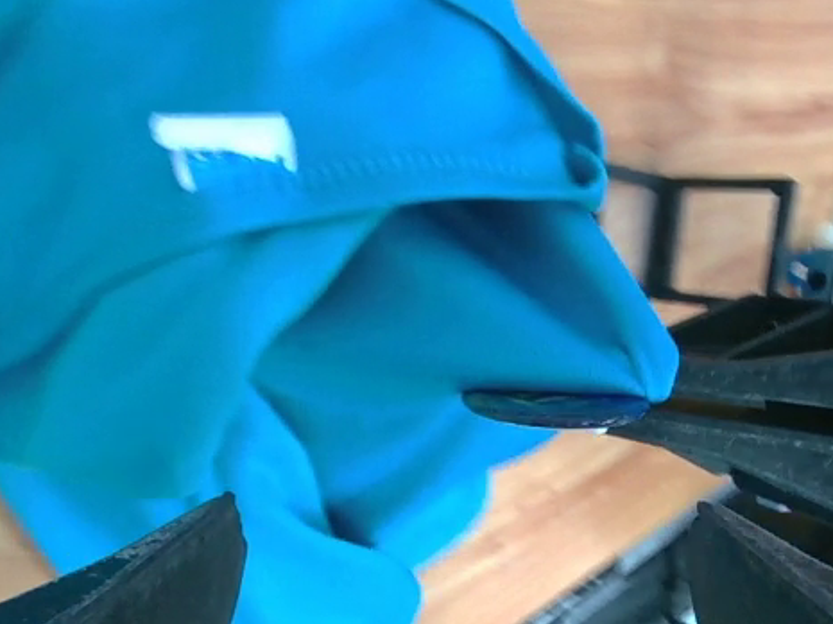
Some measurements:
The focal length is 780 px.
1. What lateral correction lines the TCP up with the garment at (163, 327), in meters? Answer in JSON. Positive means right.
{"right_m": -0.066}
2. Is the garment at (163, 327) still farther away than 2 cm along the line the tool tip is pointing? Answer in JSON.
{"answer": true}
